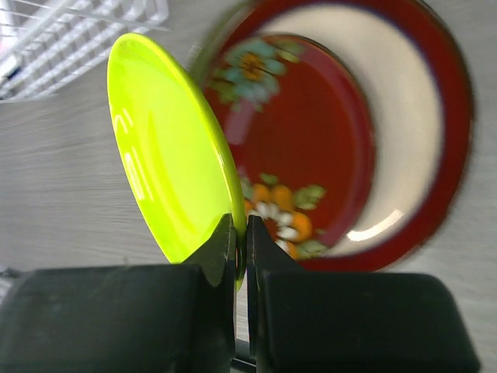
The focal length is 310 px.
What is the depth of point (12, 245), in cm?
59.2
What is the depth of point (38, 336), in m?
0.029
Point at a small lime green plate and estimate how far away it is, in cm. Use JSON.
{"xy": [176, 158], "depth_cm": 19.0}
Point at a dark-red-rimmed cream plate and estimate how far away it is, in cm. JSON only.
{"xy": [404, 60], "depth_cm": 16.9}
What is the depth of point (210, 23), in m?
0.276
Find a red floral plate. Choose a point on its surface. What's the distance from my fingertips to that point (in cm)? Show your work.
Where the fingertips would meet: pixel (243, 222), depth ≈ 14.9 cm
Red floral plate: pixel (289, 106), depth ≈ 20.9 cm
Forward = object depth - fingertip depth = 20.9 - 14.9 = 6.0 cm
Right of the fingertips ≈ 3.0 cm
Down from the fingertips ≈ -7.3 cm
Total distance = sqrt(forward^2 + right^2 + down^2) = sqrt(6.0^2 + 3.0^2 + (-7.3)^2) = 9.9 cm
